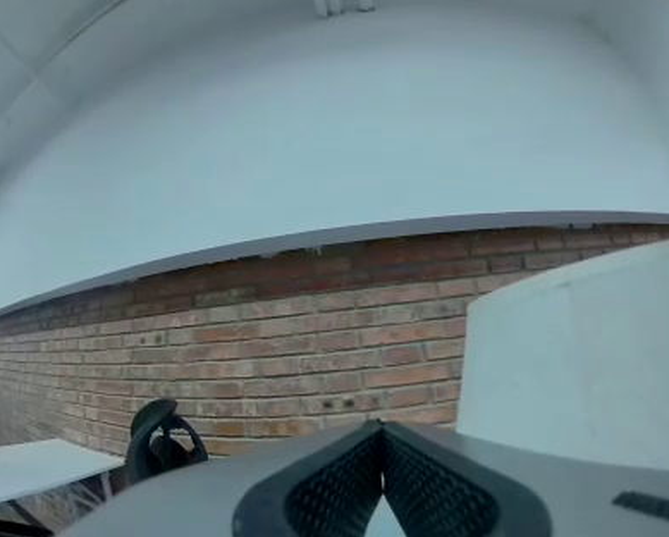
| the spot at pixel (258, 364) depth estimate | 0.761 m |
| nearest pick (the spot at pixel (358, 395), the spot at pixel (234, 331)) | the spot at pixel (358, 395) |
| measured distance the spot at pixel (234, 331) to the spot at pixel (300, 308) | 0.230 m |
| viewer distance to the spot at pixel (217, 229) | 0.771 m |
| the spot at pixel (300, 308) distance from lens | 0.790 m |
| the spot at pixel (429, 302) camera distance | 0.720 m |
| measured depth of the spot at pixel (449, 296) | 0.713 m |
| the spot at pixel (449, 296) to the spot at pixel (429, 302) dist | 0.066 m |
